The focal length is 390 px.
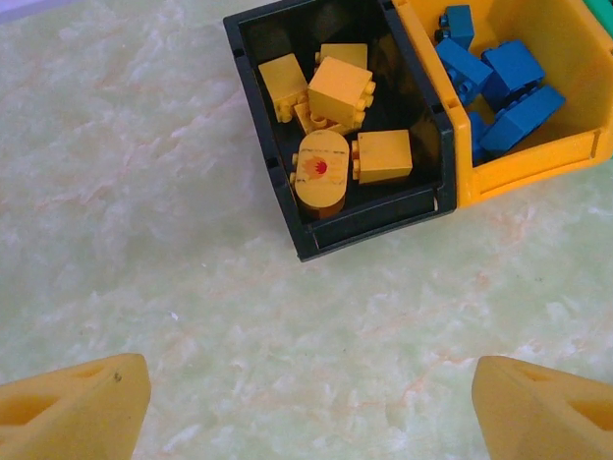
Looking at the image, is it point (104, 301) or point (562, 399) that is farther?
point (104, 301)

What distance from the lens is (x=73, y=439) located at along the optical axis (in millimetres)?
66

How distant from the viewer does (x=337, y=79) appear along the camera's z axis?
0.928ft

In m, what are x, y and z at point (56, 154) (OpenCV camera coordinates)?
(-0.229, -0.069, 0.349)

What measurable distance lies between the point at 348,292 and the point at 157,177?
0.627 ft

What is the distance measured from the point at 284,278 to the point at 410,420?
0.447 ft

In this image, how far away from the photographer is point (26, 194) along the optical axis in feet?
1.116

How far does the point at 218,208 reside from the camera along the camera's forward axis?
324mm

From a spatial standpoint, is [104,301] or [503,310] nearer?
[503,310]

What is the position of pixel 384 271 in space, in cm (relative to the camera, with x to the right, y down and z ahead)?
(6.1, 3.2, 30.1)

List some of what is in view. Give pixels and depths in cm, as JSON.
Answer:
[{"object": "black bin", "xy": [379, 225], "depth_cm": 27.8}, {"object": "orange bin", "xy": [527, 156], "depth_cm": 27.0}]

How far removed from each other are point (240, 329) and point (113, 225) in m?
0.142

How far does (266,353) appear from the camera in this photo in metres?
0.290

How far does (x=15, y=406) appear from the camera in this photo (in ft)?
0.234

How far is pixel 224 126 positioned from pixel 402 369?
9.83 inches

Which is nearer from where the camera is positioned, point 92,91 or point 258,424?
point 258,424

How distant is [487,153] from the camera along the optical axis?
0.303 m

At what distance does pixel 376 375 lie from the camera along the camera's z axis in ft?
0.921
